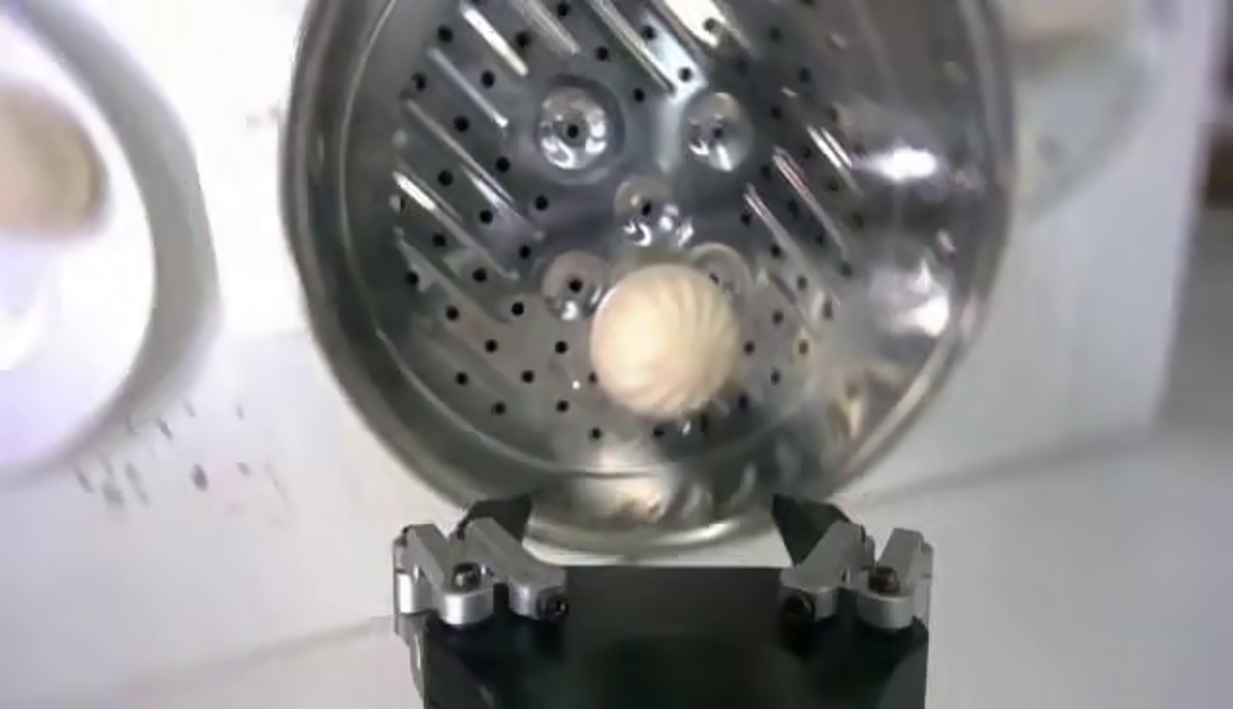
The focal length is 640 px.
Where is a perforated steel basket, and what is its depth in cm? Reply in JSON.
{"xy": [536, 147], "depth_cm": 30.2}
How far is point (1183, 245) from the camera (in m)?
0.590
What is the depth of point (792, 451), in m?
0.324
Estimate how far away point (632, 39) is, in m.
0.297
